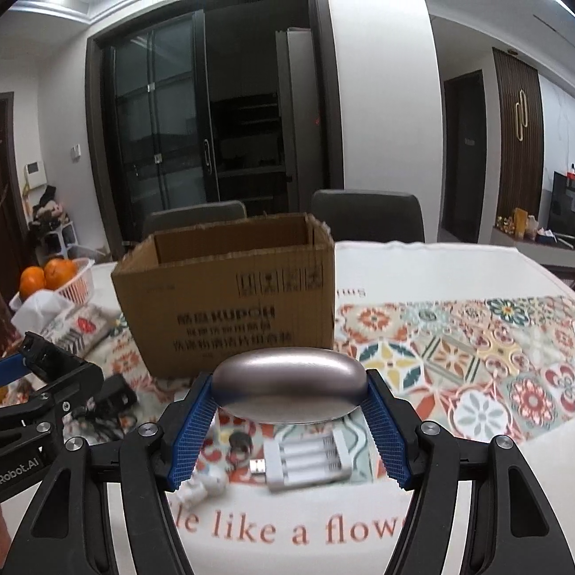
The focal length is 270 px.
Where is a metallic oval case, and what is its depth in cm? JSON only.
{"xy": [279, 384], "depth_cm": 9.0}
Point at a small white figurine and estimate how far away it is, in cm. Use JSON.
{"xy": [201, 486], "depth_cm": 17.8}
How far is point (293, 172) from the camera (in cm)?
153.9
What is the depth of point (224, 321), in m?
0.270
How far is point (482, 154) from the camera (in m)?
2.008
